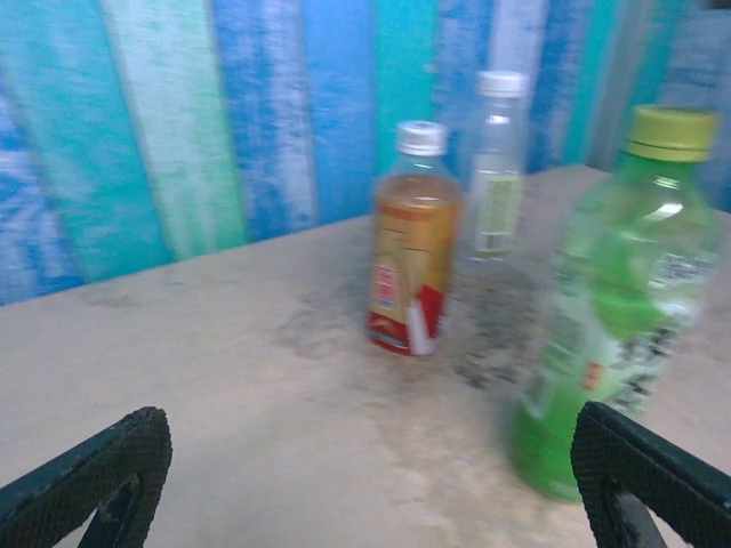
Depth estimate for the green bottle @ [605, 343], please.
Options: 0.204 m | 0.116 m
0.204 m

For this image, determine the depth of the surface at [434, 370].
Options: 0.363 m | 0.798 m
0.363 m

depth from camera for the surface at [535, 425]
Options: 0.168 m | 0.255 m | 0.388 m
0.255 m

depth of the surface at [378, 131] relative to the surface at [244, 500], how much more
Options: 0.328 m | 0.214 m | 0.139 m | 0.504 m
0.328 m

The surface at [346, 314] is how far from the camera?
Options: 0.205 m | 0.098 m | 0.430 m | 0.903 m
0.430 m

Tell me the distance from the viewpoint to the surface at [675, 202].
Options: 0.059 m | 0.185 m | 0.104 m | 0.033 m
0.185 m

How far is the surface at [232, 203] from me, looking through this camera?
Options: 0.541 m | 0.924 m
0.541 m

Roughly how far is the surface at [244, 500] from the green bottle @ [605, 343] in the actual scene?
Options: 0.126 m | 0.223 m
0.223 m

